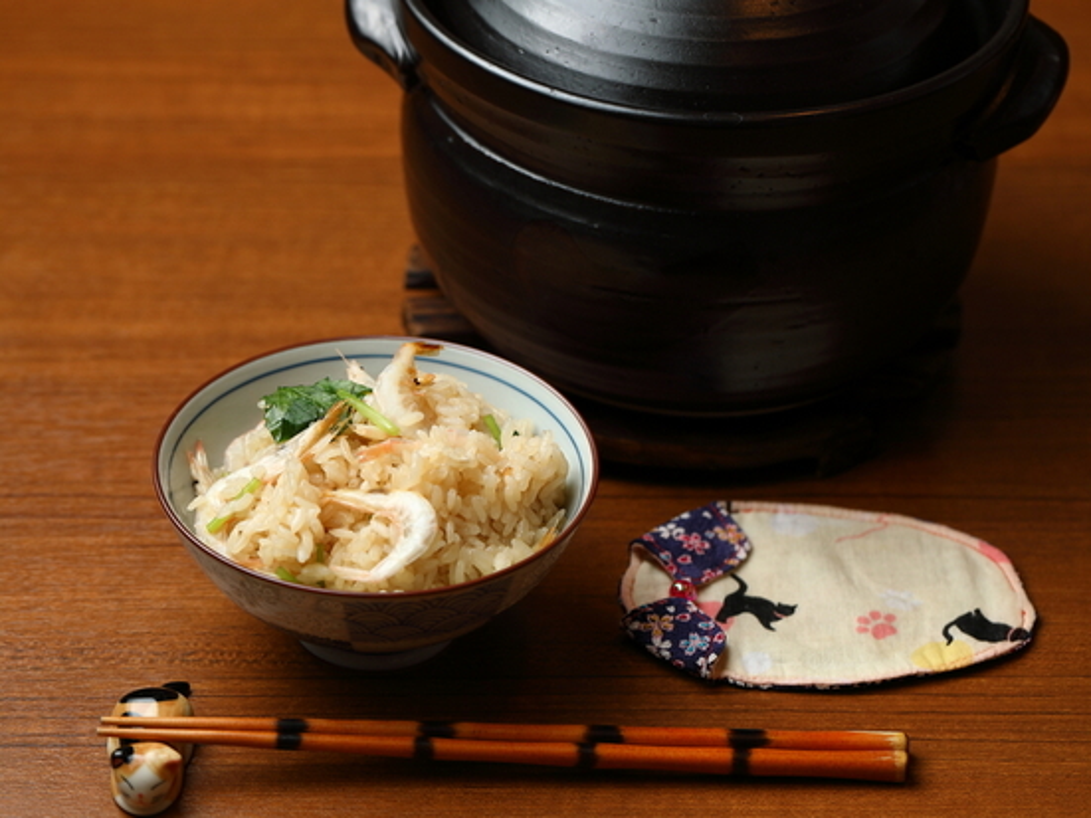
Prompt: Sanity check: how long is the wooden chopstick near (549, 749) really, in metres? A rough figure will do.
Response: 0.22 m

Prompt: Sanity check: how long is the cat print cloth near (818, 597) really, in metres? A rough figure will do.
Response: 0.13 m

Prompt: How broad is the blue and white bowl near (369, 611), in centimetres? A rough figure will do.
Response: 12 cm

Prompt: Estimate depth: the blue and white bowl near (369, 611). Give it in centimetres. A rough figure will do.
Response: 52 cm

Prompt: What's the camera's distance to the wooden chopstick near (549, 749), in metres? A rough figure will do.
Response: 0.53 m

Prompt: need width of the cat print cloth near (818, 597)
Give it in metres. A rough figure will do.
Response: 0.05 m

